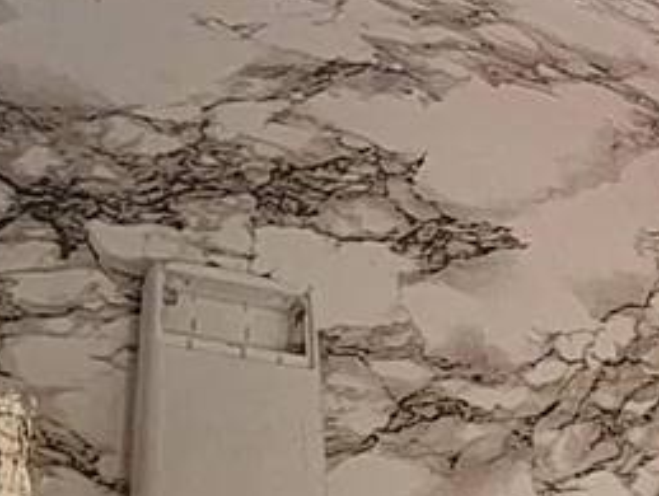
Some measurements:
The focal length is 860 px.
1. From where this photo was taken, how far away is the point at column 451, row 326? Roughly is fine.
About 32 centimeters.
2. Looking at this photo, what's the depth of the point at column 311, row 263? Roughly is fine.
Close to 30 centimeters.
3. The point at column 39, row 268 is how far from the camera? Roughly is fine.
25 centimeters, roughly.
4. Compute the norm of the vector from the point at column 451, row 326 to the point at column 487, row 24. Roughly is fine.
Straight line: 21 centimeters.
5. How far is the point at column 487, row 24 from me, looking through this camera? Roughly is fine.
46 centimeters from the camera.
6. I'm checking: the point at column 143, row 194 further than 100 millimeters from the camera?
Yes.
